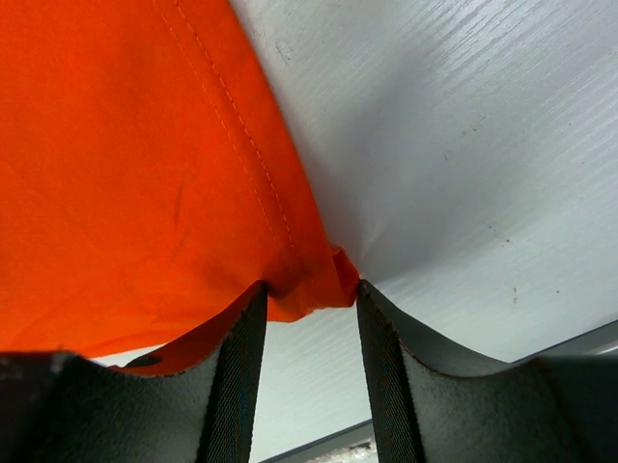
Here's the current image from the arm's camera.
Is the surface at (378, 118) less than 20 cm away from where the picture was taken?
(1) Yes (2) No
1

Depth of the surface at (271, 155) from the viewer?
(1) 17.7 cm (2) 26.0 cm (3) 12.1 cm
3

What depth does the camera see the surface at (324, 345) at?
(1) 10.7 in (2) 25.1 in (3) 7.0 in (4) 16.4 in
3

